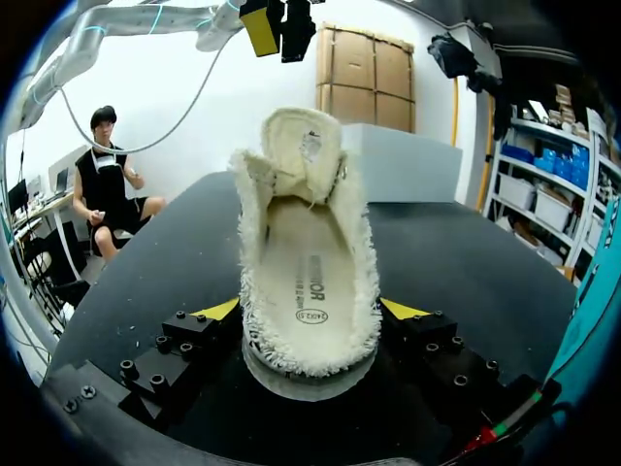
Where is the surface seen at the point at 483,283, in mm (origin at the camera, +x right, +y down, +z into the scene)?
(181, 56, 154)

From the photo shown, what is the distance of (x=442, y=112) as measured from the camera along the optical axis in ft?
4.602

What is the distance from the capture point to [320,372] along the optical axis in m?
0.065

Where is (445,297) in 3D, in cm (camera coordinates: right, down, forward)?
(11.6, 5.8, 14.4)

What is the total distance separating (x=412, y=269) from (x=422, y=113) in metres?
1.816

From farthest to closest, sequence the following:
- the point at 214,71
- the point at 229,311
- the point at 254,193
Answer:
the point at 214,71 > the point at 254,193 > the point at 229,311

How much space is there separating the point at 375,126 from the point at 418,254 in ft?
0.752

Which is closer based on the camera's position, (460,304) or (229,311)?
(229,311)

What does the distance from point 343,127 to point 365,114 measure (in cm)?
116.2

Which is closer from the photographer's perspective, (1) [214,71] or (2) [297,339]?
(2) [297,339]

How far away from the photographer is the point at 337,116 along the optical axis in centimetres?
126.7

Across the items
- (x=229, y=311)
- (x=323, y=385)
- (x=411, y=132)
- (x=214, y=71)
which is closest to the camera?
(x=323, y=385)

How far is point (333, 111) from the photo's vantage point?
1.248 m

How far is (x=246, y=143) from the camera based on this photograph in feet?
4.437

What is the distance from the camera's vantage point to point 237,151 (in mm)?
122

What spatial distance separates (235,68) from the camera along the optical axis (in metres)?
1.068

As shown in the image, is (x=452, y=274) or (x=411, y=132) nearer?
(x=452, y=274)

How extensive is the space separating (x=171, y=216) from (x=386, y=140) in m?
0.391

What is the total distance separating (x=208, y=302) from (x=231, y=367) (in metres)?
0.060

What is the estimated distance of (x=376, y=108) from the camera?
50.52 inches

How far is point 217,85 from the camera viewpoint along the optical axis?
110.5 centimetres

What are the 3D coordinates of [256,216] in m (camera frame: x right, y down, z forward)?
(-0.031, -0.008, 0.114)

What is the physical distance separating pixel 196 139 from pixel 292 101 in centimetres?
76.7
